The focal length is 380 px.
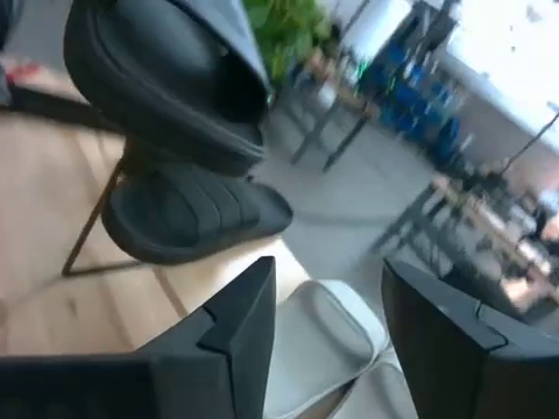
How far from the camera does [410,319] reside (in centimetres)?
8.4

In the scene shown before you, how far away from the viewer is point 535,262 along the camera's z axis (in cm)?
249.1

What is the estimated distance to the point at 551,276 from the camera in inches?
97.58

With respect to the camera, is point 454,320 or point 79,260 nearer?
point 454,320

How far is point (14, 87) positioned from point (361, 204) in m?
3.530

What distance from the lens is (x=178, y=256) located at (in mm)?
347

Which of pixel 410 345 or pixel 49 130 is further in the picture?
pixel 49 130

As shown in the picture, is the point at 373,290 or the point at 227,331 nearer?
the point at 227,331

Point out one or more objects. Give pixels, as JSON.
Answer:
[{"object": "held slide", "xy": [158, 80]}]

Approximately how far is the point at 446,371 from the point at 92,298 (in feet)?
1.571

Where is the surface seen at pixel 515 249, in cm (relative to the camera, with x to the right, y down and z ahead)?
(163.8, 27.9, 252.7)

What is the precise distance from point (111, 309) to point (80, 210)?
0.170 metres

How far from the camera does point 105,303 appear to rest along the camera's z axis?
1.544 feet

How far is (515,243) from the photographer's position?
2.606 meters

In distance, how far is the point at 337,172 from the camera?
4220 mm

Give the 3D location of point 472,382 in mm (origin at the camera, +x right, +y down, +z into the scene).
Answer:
(32, 28, 60)

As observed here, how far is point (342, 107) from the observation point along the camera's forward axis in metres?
3.605
